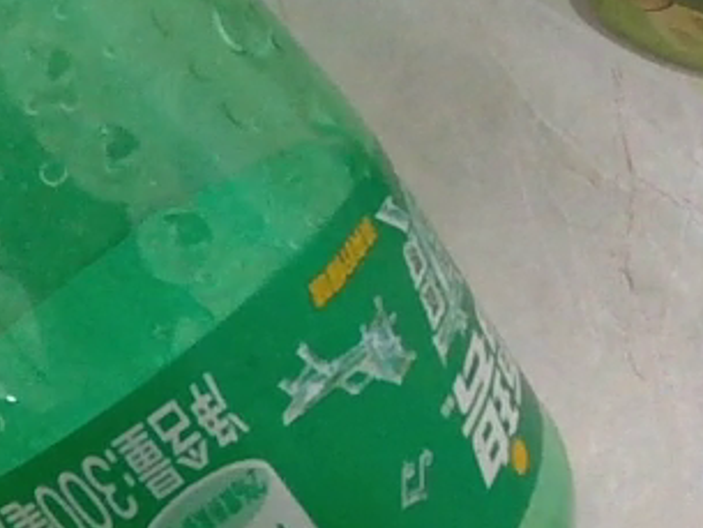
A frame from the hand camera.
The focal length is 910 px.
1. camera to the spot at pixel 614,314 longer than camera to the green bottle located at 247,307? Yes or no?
yes
